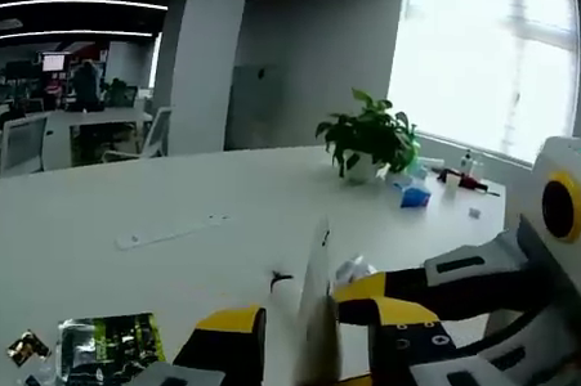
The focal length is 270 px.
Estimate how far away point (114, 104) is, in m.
2.783
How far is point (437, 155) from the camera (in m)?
2.343
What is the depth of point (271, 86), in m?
3.532
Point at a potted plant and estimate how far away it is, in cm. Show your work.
Position in the image: (376, 138)
Edges: (341, 113), (400, 172)
Apparent size = √((400 − 341)² + (172 − 113)²) = 83 px
Physical size ≈ 33.7 cm
Depth = focal length × physical size / apparent size = 270 × 33.7 / 83 = 109.6 cm
